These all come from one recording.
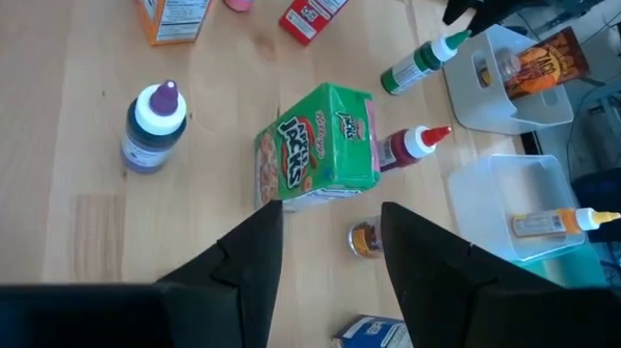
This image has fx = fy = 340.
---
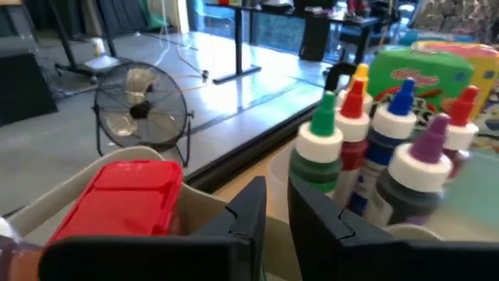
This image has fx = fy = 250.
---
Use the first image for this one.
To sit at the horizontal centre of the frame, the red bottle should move left.
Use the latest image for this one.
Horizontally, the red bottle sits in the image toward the right.
